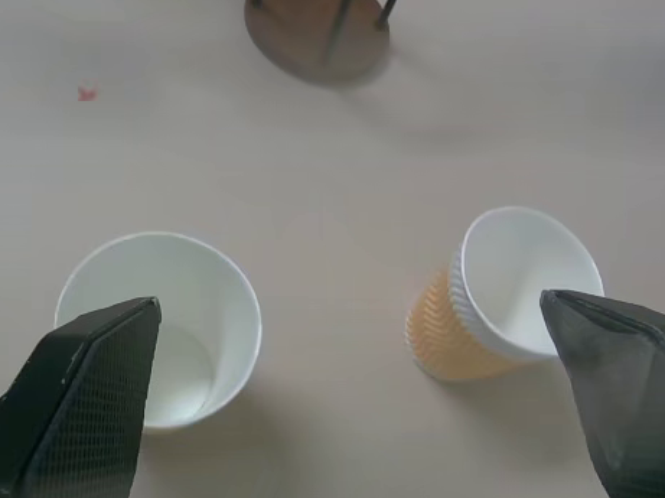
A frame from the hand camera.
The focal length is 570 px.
Query: What distance is point (176, 87) from the camera at?
Result: Somewhere near 0.347 metres.
Query: Which of point (244, 462) or point (514, 452) is the shorter distance from the camera?
Result: Point (244, 462) is nearer.
Query: which one is more distant point (400, 380) or point (202, 490)
Result: That would be point (400, 380).
Query: Could you estimate how far point (525, 273) is from the camera?
Result: 0.280 metres, roughly.
Query: Report the point-to-point distance between point (525, 273) and point (137, 204).
Result: The distance is about 0.204 metres.
